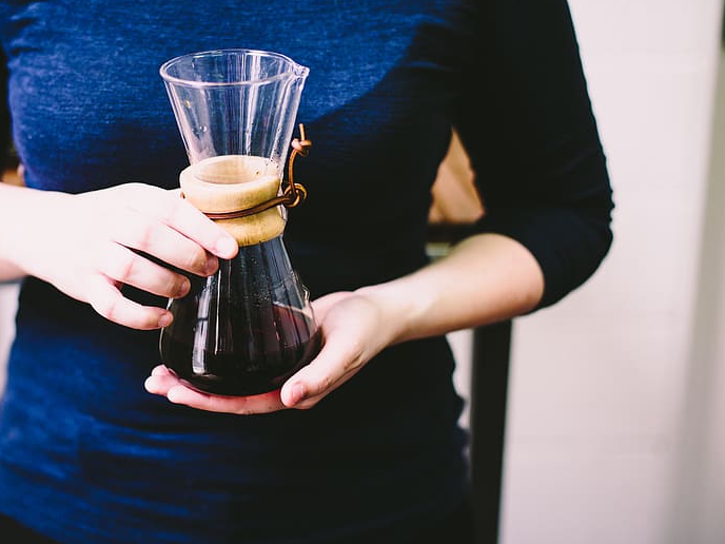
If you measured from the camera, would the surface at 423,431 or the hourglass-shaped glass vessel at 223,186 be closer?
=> the hourglass-shaped glass vessel at 223,186
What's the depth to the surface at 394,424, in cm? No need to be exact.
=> 98 cm
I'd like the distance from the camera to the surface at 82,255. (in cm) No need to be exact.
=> 80 cm
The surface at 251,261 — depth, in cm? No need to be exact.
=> 80 cm
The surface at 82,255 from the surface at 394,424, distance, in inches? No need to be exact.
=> 12 in
